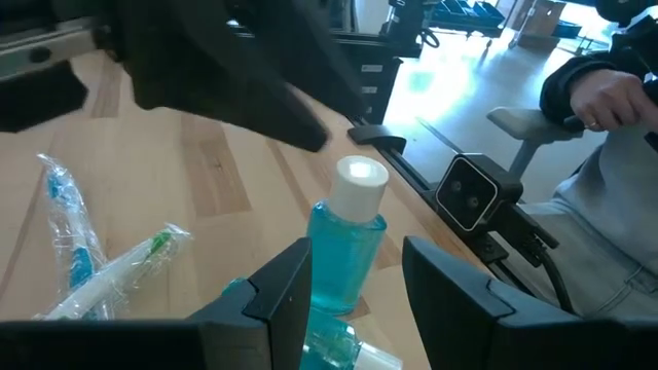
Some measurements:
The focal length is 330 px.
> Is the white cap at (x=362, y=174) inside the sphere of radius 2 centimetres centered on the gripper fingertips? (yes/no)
no
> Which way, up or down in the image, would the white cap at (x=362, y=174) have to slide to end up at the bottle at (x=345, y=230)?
down
